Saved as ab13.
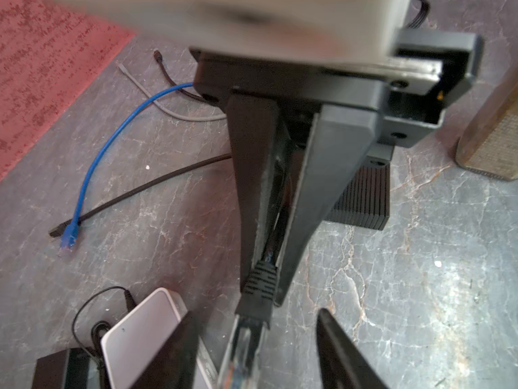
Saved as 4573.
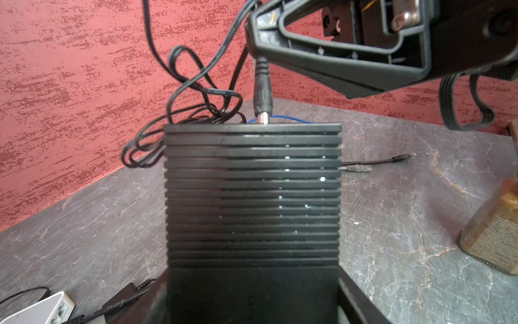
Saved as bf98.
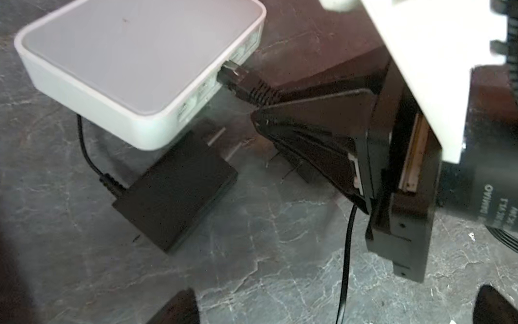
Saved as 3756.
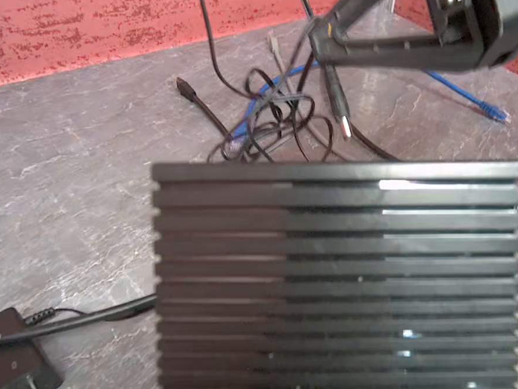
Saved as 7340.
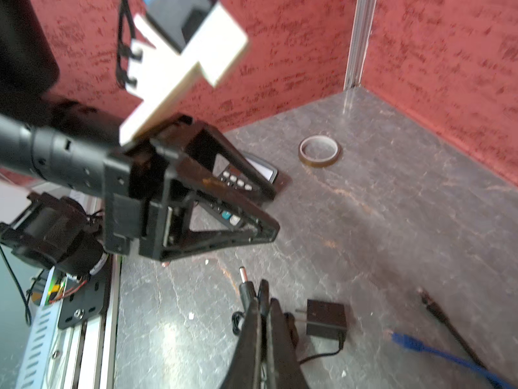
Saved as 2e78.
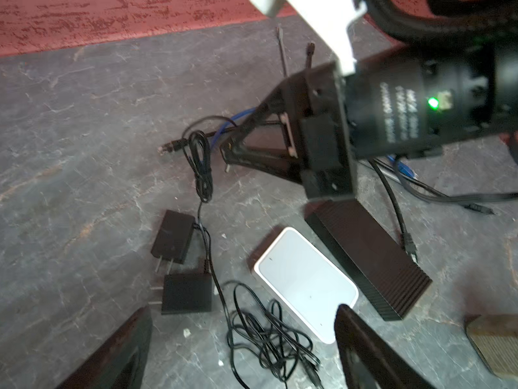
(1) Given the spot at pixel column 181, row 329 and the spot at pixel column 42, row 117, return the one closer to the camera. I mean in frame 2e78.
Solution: The spot at pixel column 181, row 329.
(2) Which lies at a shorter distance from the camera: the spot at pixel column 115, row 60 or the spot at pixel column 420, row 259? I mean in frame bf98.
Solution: The spot at pixel column 420, row 259.
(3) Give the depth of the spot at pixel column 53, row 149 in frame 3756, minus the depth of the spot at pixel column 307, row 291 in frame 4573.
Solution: 35.8 cm.
